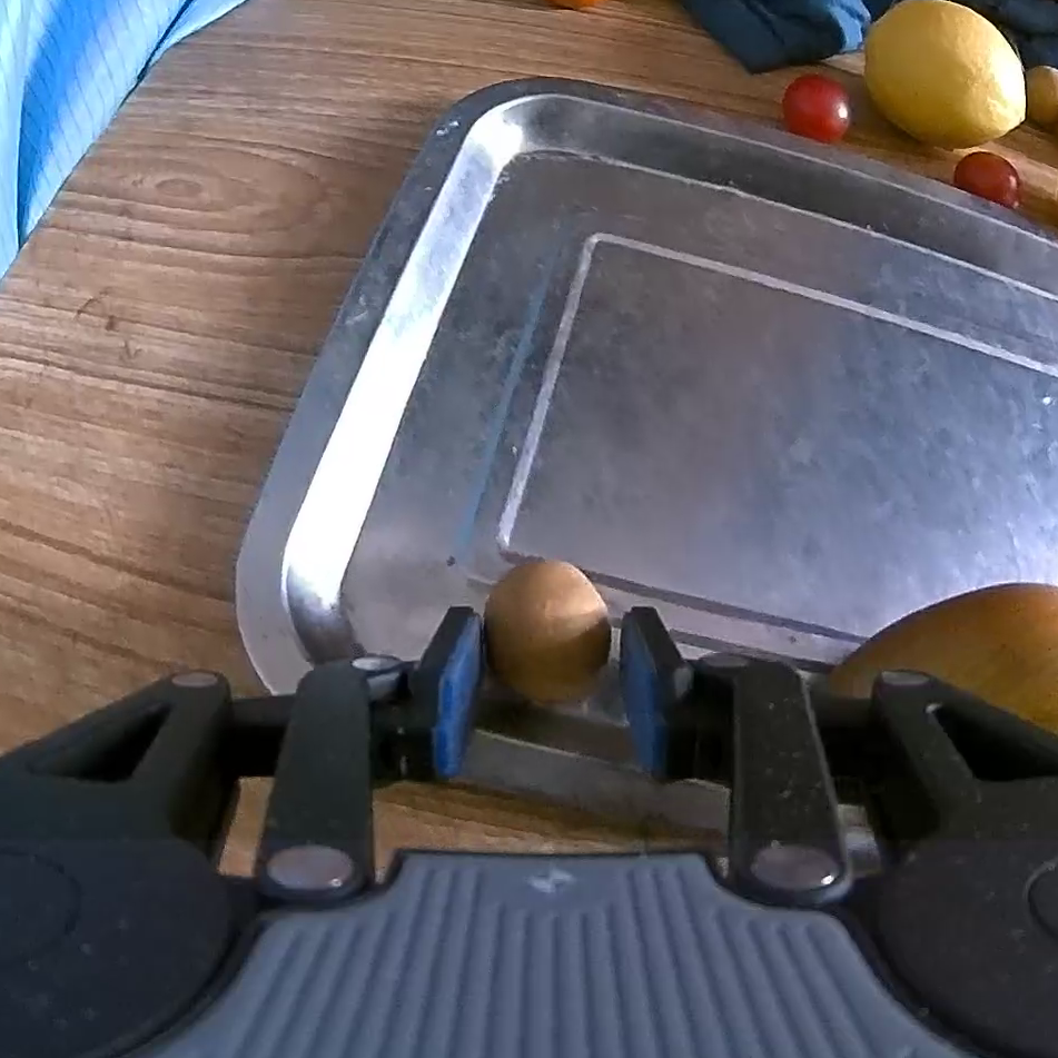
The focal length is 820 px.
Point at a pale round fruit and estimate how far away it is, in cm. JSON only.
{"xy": [547, 638], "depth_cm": 14.3}
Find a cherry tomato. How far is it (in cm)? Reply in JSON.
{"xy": [813, 105], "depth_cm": 25.6}
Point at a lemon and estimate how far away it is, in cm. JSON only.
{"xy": [943, 75], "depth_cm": 24.1}
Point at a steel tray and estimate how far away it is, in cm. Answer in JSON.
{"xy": [801, 392], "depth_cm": 21.8}
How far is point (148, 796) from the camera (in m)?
0.065
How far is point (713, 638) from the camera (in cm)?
18.4
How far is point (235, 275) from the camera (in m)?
0.221
